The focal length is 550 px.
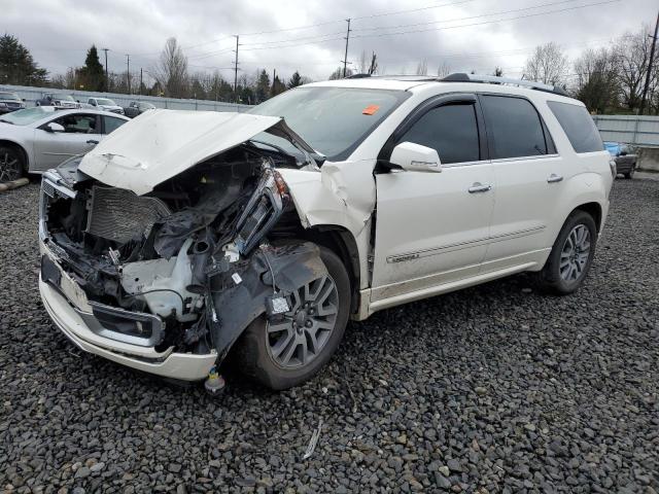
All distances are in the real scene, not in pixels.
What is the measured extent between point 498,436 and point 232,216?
1813 millimetres

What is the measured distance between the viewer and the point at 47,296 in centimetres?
318

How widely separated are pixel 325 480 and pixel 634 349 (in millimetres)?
2862

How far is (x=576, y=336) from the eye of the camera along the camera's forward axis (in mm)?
4266

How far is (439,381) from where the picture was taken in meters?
3.37

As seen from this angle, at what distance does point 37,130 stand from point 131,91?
210ft

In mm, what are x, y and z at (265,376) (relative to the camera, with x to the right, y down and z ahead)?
(-342, 686, 2902)

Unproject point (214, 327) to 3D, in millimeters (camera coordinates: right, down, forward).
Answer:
(-554, 390, 2637)

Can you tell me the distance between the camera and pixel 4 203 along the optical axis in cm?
802

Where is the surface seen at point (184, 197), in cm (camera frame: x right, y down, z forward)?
(-83, -29, 313)

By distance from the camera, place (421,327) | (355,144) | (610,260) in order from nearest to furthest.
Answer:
(355,144)
(421,327)
(610,260)

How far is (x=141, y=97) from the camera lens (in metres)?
48.2

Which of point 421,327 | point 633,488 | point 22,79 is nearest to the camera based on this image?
point 633,488

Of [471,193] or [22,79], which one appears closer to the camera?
[471,193]

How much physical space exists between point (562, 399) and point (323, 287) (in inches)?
63.0

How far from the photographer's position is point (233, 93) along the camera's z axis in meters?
70.4

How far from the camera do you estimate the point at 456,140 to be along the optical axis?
387 cm

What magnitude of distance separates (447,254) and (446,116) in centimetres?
97

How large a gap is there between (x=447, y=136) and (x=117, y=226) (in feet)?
7.37

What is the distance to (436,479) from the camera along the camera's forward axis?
2508 mm

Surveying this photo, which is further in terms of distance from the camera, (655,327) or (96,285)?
(655,327)

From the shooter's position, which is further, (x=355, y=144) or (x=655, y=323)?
(x=655, y=323)

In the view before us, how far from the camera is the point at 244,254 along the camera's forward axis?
2.72 m
